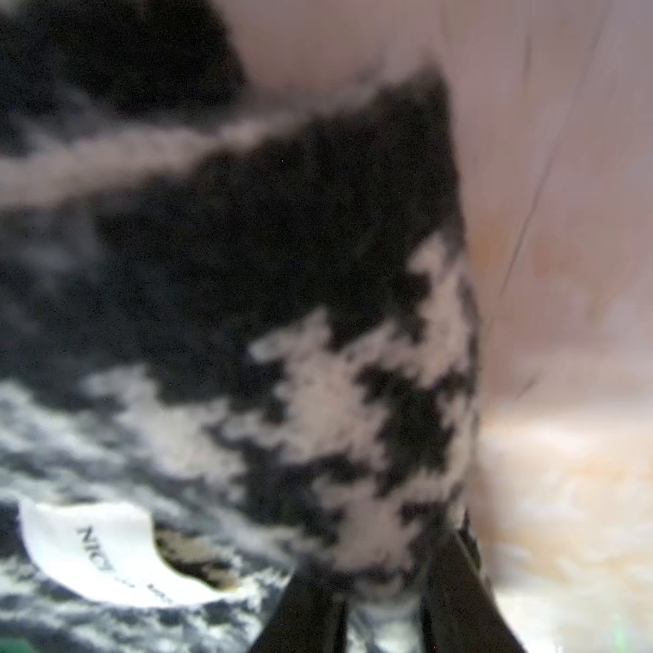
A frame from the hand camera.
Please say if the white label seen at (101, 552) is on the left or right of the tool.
Left.
